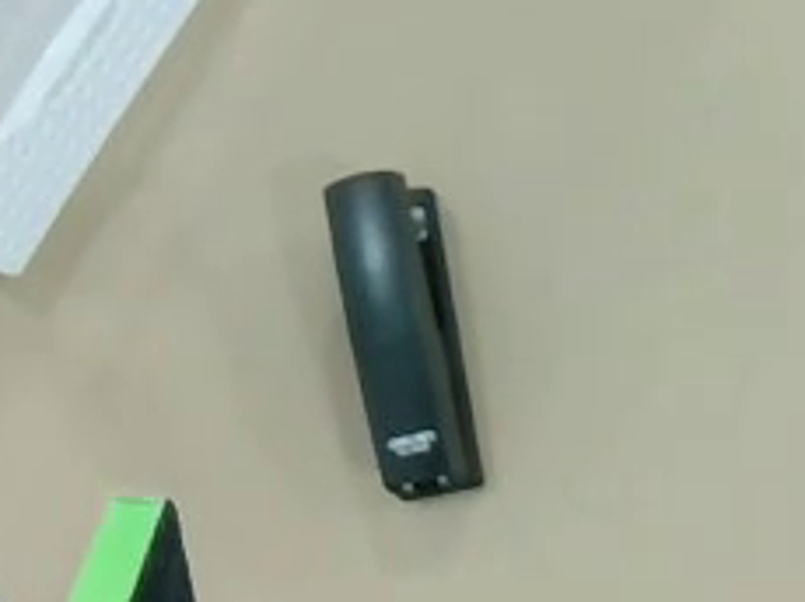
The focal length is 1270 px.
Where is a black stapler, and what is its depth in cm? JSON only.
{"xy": [397, 337], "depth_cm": 43.9}
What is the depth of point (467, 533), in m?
0.45
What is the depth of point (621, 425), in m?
0.46
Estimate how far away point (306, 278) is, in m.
0.50
